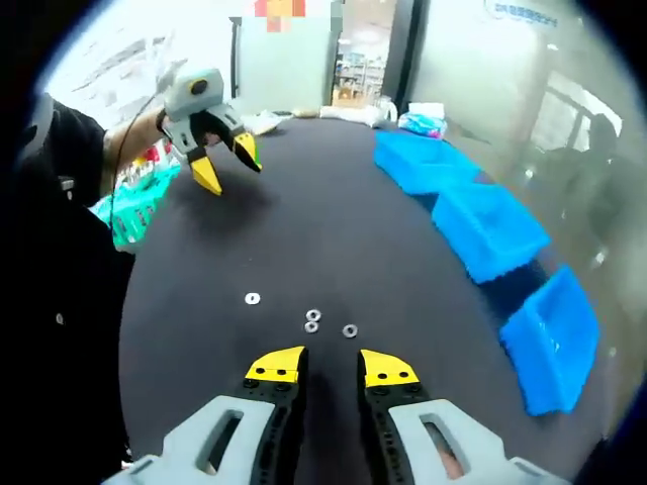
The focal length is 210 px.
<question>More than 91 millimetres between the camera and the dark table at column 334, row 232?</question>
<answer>yep</answer>
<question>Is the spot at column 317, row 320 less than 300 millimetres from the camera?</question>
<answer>yep</answer>
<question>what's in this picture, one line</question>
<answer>A wrist-camera view of yellow-tipped gripper jaws over a dark table with small metal rings, blue bins and another similar gripper.</answer>
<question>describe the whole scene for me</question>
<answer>A gripper with yellow-tipped jaws is over a dark table with a few small metal rings on it. Blue plastic bins sit along the right side, and a second yellow-tipped gripper is at the upper left, with someone in dark clothing on that side. Behind the table there's a pale, shiny surface and what looks like shelving further back.</answer>
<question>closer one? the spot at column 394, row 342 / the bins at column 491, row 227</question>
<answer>the spot at column 394, row 342</answer>
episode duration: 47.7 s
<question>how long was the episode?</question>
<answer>The episode lasted 47.7 s.</answer>
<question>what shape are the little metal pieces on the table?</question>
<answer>Flat rings, like washers</answer>
